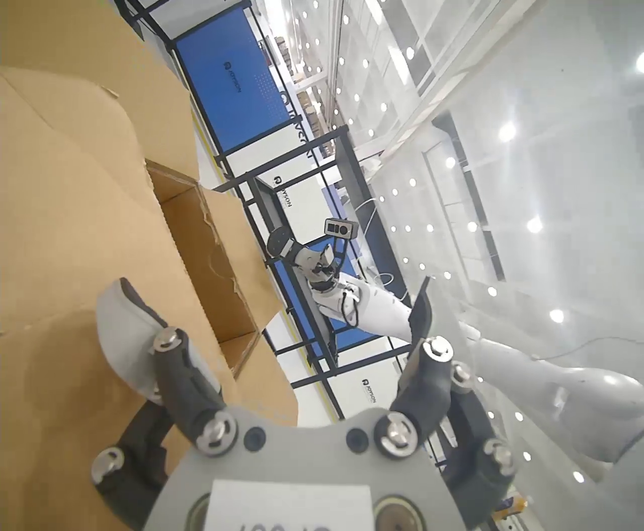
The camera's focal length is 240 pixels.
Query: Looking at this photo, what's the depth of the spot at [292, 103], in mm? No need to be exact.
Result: 2679 mm.
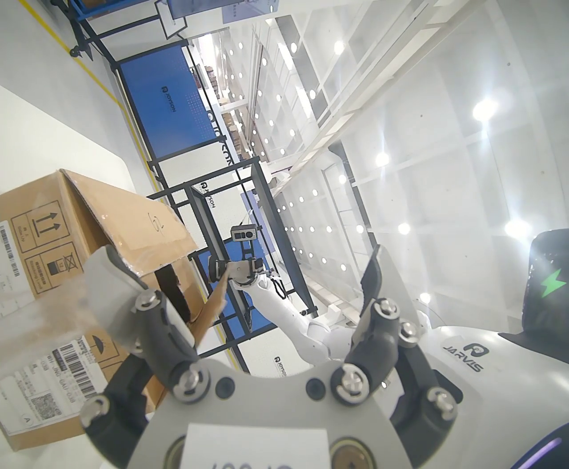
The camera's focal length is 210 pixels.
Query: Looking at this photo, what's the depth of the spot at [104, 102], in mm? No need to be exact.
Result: 2165 mm.
